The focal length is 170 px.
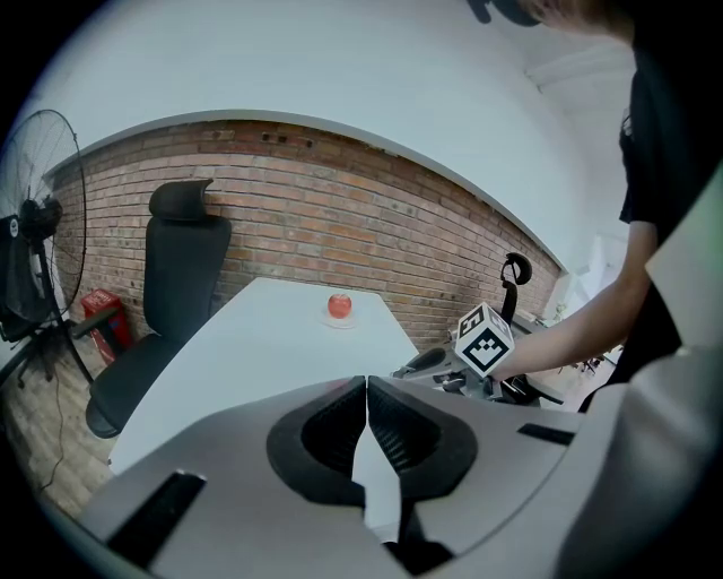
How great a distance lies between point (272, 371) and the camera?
0.982 feet

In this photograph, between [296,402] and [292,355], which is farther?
[292,355]

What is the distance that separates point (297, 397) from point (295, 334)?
1.301ft

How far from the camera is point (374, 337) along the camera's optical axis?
506 millimetres

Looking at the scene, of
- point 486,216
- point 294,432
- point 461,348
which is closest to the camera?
point 294,432

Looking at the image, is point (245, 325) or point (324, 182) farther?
point (324, 182)

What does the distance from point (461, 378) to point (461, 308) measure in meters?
1.046

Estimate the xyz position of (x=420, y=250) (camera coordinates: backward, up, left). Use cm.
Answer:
(-89.0, 22.2, -31.1)

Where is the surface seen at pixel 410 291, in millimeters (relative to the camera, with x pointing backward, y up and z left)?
(-972, 0, -273)

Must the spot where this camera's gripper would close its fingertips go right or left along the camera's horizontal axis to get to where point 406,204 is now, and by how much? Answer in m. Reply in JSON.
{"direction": "right", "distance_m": 0.201}

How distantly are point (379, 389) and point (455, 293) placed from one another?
116.0cm

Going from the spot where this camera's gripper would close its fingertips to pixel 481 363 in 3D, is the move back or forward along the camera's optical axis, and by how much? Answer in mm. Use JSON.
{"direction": "forward", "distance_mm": 99}

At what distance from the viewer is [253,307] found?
493 mm

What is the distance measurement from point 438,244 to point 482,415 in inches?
38.77

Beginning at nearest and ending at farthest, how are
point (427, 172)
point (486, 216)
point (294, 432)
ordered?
point (294, 432) < point (427, 172) < point (486, 216)

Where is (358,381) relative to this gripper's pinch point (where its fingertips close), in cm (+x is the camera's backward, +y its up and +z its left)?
(1.6, 0.0, 1.1)

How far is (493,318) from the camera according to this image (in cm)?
21.5

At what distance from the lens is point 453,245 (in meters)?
0.930

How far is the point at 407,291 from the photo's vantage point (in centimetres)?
96.6

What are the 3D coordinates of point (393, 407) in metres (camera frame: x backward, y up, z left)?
(-0.075, -0.058, -0.015)

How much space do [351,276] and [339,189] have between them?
413mm

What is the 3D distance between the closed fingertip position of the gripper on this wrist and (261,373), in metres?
0.293

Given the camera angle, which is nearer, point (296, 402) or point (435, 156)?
point (296, 402)

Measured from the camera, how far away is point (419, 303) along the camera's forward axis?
102.1cm

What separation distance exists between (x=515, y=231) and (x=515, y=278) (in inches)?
22.25

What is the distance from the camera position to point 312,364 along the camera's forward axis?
34.8 centimetres

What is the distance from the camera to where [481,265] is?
1.044 metres
